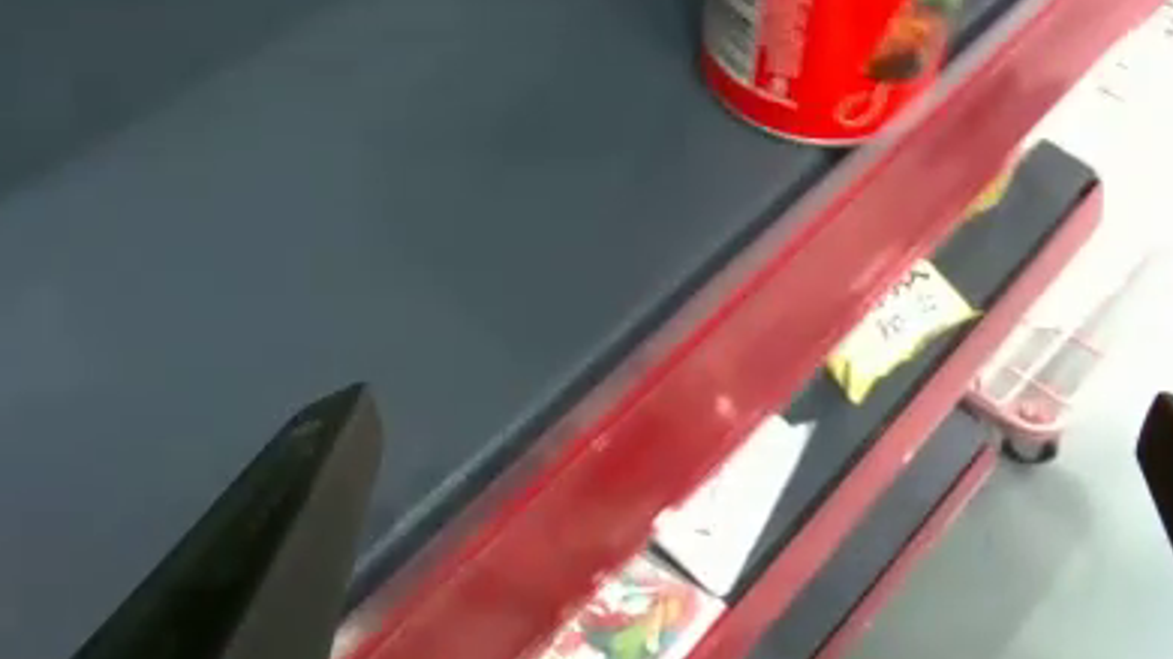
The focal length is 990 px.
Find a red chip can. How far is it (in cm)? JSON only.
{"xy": [831, 13], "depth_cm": 23.2}
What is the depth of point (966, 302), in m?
0.758
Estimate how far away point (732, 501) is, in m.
0.647
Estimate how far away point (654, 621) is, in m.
0.610
